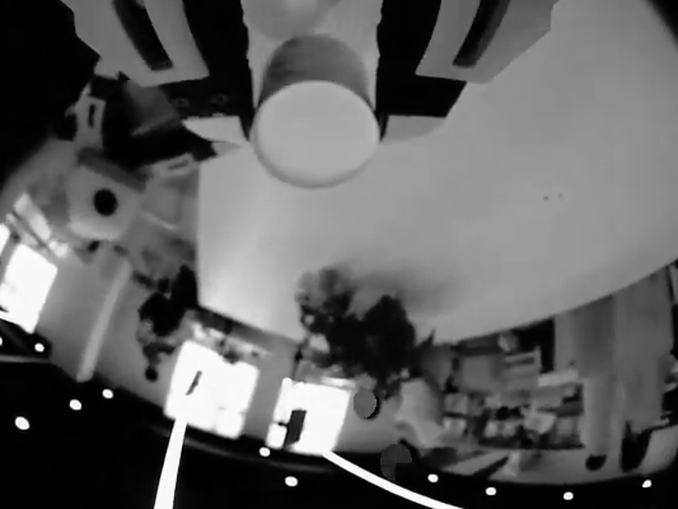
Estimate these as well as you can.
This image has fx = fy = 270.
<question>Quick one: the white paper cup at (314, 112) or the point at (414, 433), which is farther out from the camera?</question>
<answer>The point at (414, 433)</answer>
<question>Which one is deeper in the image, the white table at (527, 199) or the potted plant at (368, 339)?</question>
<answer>The potted plant</answer>
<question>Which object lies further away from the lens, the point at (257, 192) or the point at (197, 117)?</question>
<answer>The point at (257, 192)</answer>
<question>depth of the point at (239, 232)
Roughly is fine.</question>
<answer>73 centimetres</answer>
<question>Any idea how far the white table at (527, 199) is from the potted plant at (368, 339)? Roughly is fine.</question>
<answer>49 centimetres</answer>
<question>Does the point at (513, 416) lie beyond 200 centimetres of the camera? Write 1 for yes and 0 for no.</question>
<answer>1</answer>
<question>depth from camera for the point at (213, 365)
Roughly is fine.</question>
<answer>448 centimetres</answer>
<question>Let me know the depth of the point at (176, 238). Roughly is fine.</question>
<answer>292 centimetres</answer>
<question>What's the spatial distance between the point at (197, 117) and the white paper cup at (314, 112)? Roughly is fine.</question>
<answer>4 centimetres</answer>
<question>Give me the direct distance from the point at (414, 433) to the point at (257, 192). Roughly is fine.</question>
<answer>149 centimetres</answer>
